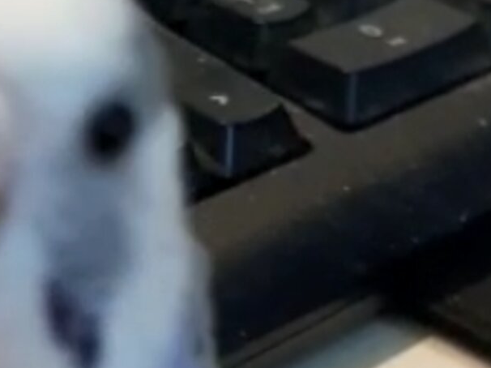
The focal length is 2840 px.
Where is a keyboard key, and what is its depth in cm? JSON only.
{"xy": [384, 61], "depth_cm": 41.7}
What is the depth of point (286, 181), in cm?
40.1
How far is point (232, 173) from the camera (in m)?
0.400
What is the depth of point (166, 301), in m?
0.302
